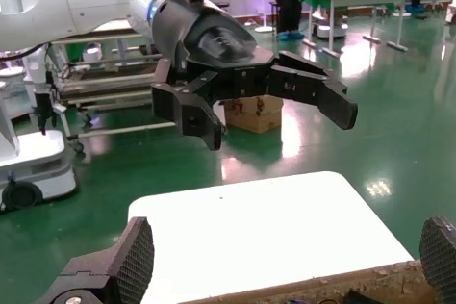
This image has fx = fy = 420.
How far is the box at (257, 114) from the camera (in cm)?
320.2
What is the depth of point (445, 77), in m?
4.023
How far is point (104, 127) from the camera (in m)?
3.292
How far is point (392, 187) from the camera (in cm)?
244.4
